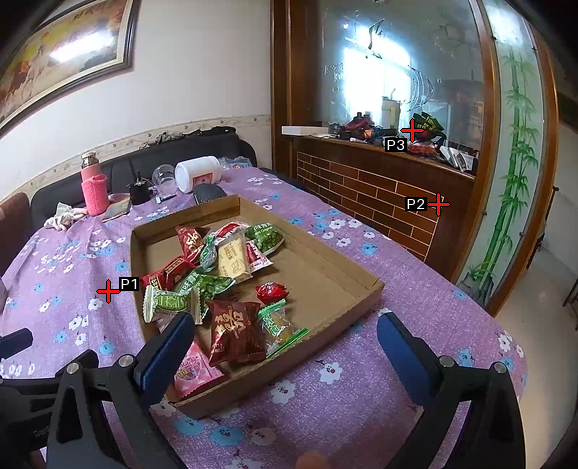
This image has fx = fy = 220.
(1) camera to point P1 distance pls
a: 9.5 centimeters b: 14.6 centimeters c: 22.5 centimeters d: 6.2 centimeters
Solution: c
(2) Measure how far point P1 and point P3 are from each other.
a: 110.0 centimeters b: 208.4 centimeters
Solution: a
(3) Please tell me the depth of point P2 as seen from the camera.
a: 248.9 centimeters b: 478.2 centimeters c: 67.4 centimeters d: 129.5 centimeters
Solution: c
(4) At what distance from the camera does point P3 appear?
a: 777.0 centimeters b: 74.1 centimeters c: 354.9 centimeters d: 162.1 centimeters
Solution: b
